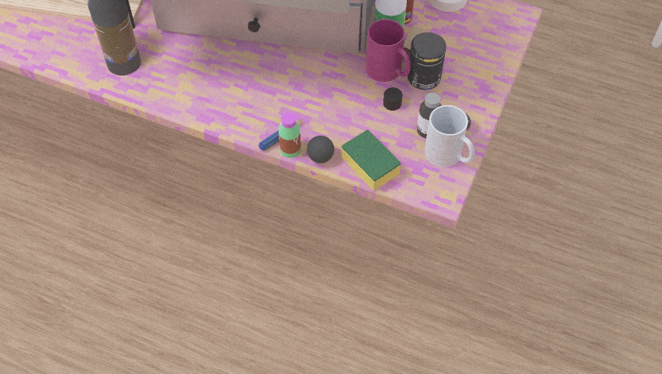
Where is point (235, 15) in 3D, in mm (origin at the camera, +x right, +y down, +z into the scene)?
(-210, -376, 1898)

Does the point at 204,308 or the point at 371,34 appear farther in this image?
the point at 204,308

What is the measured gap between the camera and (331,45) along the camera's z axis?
75.91 inches

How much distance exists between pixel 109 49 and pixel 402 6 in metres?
0.63

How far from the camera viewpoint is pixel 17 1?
2.02 meters

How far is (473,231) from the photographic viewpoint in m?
2.51

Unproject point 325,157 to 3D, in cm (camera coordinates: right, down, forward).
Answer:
(-1.2, -6.1, 174.6)

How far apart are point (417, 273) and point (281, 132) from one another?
85.4cm

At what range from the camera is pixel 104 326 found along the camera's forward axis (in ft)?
7.67

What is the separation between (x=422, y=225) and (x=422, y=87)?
0.72 metres

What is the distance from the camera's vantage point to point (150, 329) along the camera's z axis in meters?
2.33

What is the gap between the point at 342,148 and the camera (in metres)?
1.76

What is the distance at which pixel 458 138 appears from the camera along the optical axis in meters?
1.70

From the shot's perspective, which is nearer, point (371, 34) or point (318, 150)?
point (318, 150)

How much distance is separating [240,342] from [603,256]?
1.05m

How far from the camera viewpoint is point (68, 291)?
7.863 ft

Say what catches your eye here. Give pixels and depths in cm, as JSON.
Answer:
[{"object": "mug", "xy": [386, 56], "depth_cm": 183.6}, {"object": "bottle", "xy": [290, 135], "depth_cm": 172.8}]
